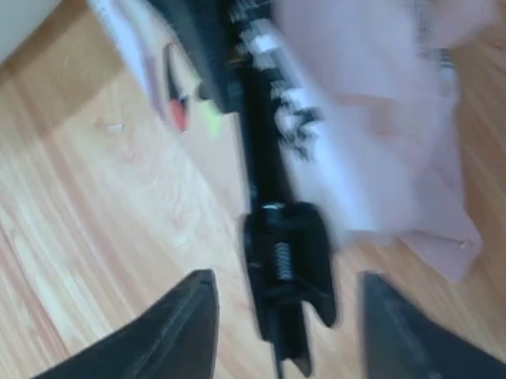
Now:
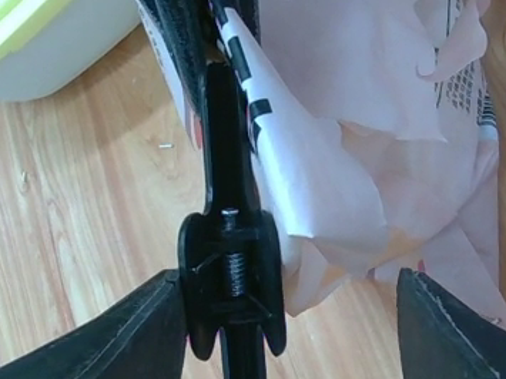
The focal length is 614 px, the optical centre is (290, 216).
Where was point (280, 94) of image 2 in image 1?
[331, 104]
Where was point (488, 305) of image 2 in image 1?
[462, 242]
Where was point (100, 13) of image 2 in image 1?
out of view
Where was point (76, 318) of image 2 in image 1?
[51, 315]
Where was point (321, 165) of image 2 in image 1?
[376, 165]
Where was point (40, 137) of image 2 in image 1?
out of view
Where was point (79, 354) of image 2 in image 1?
on the gripper
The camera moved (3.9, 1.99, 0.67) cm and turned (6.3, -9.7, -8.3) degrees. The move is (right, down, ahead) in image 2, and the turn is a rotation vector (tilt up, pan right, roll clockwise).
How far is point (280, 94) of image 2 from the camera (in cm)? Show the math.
Same point in image 1: (331, 104)
Lens distortion: small
Corrected for the turn = (331, 104) rotated by (-6.3, 9.7, 8.3) degrees = (447, 185)
Shift in x = 447 - 280 = 167 px
Pixels from centre = 447 - 290 = 157 px
Depth = (focal length * move right - pixels from centre * move ahead) / shift = (614 * 3.9 - 157 * 0.67) / 167 = (2394.6 - 105.19) / 167 = 2289.41 / 167 = 13.7 cm
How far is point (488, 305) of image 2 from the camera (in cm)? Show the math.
Same point in image 1: (462, 242)
Lens distortion: small
Corrected for the turn = (462, 242) rotated by (-6.3, 9.7, 8.3) degrees = (573, 349)
Shift in x = 573 - 488 = 85 px
Pixels from centre = 573 - 290 = 283 px
Depth = (focal length * move right - pixels from centre * move ahead) / shift = (614 * 3.9 - 283 * 0.67) / 85 = (2394.6 - 189.61) / 85 = 2204.99 / 85 = 25.9 cm
